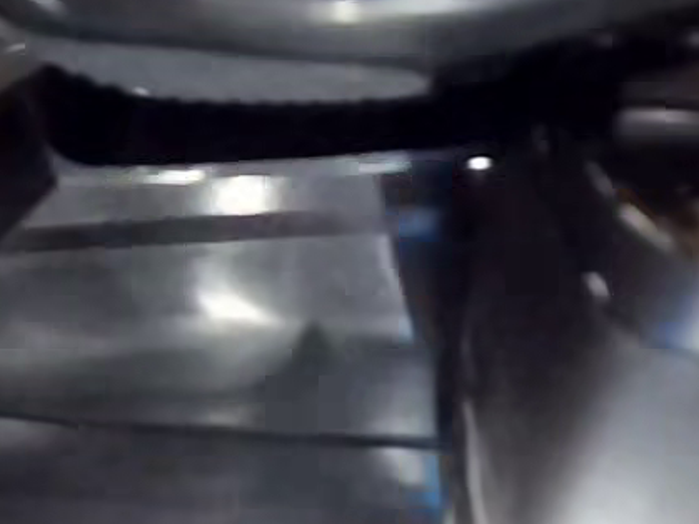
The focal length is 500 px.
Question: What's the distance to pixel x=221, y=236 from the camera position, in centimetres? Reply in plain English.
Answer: Pixel x=221, y=236 is at a depth of 12.8 centimetres.

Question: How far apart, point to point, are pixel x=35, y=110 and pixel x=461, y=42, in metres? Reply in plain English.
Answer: Pixel x=35, y=110 and pixel x=461, y=42 are 0.052 metres apart.

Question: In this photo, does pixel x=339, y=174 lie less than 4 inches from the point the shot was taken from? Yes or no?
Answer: yes

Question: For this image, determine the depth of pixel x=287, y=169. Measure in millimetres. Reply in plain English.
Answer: The camera is separated from pixel x=287, y=169 by 61 millimetres.

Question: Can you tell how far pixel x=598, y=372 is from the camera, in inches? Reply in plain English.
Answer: Pixel x=598, y=372 is at a depth of 1.8 inches.

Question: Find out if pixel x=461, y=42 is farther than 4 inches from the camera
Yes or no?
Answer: no

